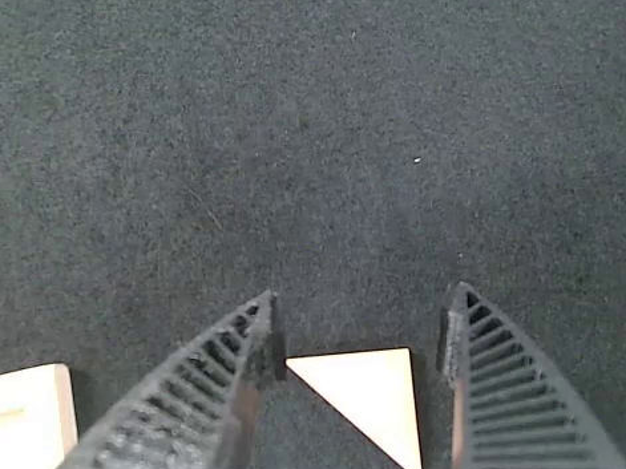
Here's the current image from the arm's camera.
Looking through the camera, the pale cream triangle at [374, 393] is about 6.6 inches away.
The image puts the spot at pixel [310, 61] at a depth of 7.7 inches.
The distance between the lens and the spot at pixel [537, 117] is 7.2 inches.
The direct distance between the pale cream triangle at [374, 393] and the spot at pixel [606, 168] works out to 3.7 inches.
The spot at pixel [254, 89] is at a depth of 7.6 inches.
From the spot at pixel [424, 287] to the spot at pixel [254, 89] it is 3.3 inches.
